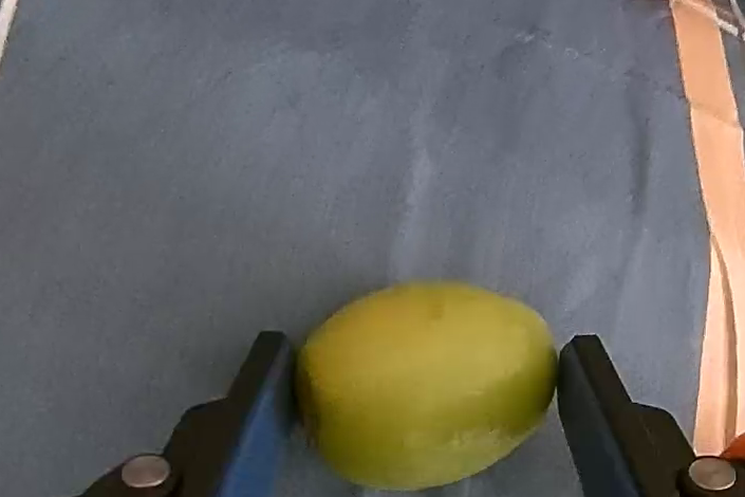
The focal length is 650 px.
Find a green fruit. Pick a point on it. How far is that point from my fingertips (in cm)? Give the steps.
Where the fingertips would meet: at (417, 342), depth ~ 13.1 cm
Green fruit: at (426, 400), depth ~ 10.0 cm
Forward = object depth - fingertip depth = 10.0 - 13.1 = -3.1 cm
Right of the fingertips ~ 0.2 cm
Down from the fingertips ~ 0.2 cm
Straight-line distance = sqrt(forward**2 + right**2 + down**2) = sqrt((-3.1)**2 + 0.2**2 + 0.2**2) = 3.1 cm
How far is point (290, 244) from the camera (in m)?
0.14
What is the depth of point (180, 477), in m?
0.07
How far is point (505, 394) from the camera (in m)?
0.11
